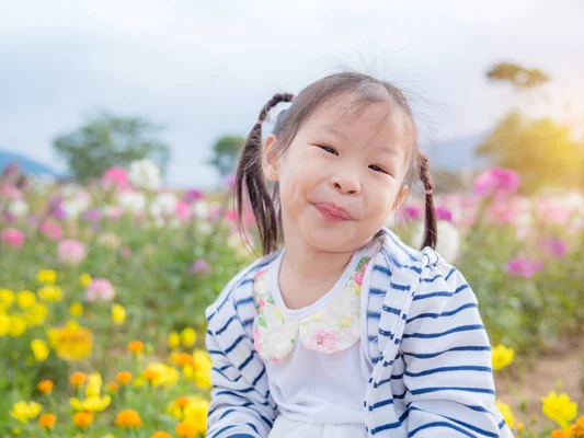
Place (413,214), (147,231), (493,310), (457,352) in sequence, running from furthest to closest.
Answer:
(147,231), (493,310), (413,214), (457,352)

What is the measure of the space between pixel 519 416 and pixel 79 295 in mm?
2068

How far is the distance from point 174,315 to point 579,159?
15.1m

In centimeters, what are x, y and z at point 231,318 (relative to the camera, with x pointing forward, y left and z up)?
(141, 13, -22)

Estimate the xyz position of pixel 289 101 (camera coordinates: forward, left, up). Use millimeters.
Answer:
(1438, 5, 263)

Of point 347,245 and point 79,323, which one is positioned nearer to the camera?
point 347,245

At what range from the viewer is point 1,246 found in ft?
12.8

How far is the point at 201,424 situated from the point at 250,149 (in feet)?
2.18

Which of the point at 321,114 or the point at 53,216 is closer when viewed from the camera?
the point at 321,114

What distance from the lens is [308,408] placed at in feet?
4.05

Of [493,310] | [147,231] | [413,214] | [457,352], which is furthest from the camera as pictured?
[147,231]

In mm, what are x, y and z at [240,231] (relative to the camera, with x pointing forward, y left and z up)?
(1514, 121, -30)

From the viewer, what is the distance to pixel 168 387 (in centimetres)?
204

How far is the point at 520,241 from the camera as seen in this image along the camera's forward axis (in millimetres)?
4094

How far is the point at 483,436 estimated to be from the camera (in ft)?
3.56

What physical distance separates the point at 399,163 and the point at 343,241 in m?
0.18

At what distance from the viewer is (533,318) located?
3.29 metres

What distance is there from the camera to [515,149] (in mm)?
15681

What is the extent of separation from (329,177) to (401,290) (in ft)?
0.79

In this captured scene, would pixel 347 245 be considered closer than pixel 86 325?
Yes

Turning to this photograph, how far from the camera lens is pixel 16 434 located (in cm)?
196

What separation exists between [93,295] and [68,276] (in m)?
0.74

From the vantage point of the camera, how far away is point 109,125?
14284mm
